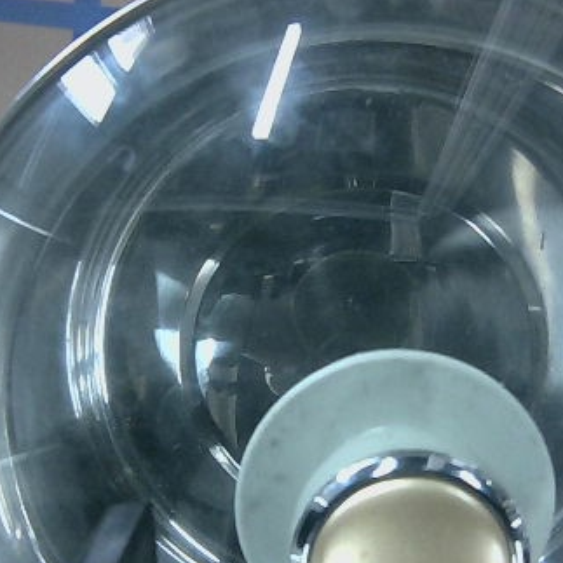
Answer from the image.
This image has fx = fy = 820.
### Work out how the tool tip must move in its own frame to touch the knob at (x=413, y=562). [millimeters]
Right 2 mm, down 0 mm, back 14 mm.

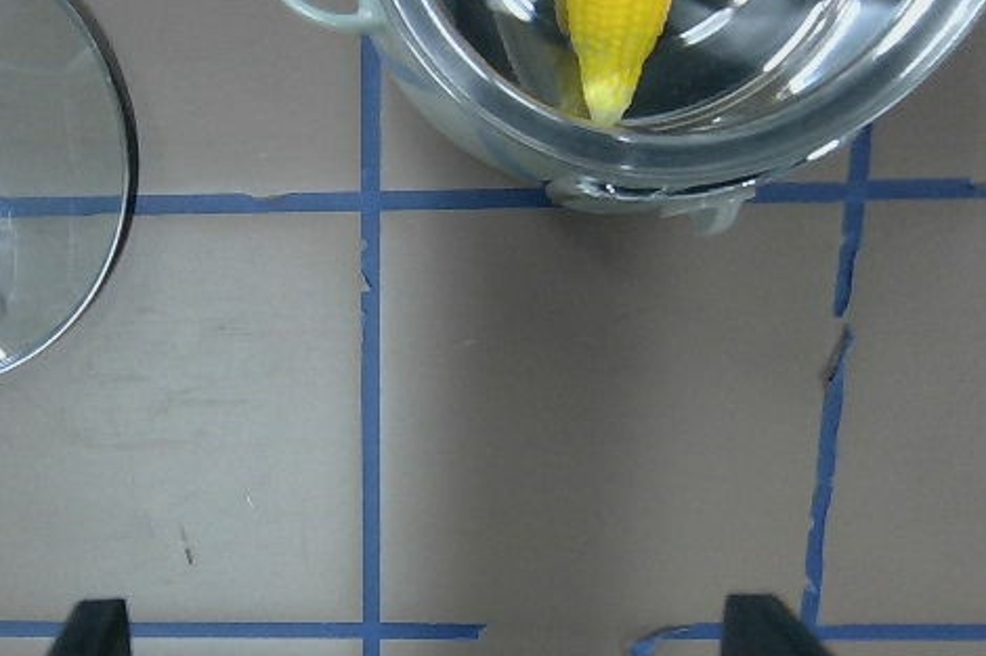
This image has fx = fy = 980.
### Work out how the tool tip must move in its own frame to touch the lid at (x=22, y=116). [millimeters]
Left 187 mm, up 102 mm, forward 362 mm.

